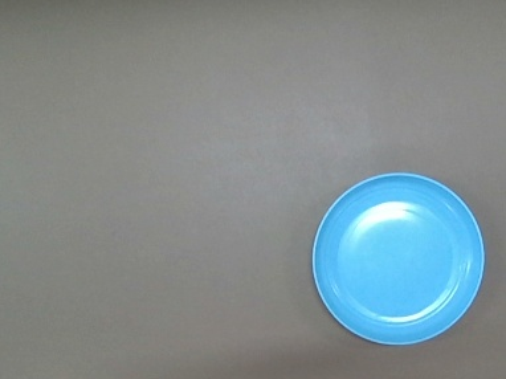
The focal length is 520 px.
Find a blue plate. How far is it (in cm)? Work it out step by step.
Position in the image: (400, 244)
Edge pixels: (313, 259), (484, 259)
Apparent span = 484 - 313 = 171 px
Actual span ≈ 19.7 cm
Depth = focal length * actual span / apparent span = 520 * 19.7 / 171 = 59.9 cm
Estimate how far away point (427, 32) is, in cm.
59.8
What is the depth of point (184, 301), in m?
0.62
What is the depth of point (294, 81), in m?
0.60
